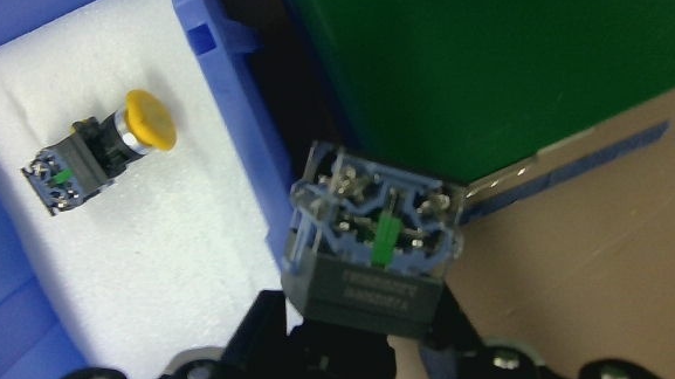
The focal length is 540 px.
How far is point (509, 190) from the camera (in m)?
0.350
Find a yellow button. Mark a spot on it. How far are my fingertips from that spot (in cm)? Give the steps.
Where the fingertips would meet: at (347, 315), depth ≈ 16.0 cm
Yellow button: at (150, 122), depth ≈ 29.7 cm
Ahead = object depth − fingertip depth = 29.7 − 16.0 = 13.7 cm
Right of the fingertips ≈ -9.7 cm
Down from the fingertips ≈ -5.7 cm
Straight-line distance = √(ahead² + right² + down²) = √(13.7² + (-9.7)² + (-5.7)²) = 17.7 cm
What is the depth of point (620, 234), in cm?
35.1
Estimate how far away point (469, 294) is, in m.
0.360
